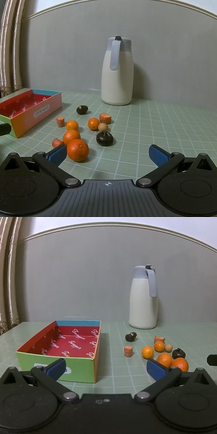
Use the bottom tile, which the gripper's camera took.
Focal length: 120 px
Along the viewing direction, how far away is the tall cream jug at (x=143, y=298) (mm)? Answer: Somewhere near 472 mm.
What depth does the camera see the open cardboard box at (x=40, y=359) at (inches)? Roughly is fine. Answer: Maybe 8 in.
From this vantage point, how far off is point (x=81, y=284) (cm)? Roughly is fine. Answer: Its depth is about 61 cm.
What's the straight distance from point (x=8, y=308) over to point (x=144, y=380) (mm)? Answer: Roughly 757 mm.
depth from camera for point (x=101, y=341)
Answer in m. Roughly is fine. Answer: Somewhere near 0.40 m.
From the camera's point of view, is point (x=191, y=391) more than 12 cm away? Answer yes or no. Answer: No.
